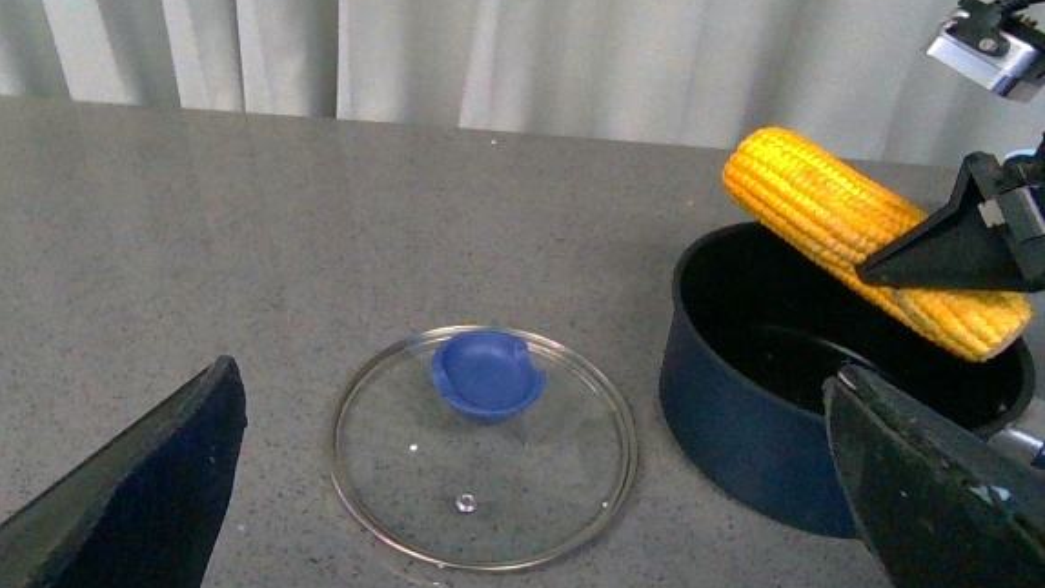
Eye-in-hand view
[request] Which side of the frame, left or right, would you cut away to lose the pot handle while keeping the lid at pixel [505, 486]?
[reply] right
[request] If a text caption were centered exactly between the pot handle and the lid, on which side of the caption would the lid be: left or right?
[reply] left
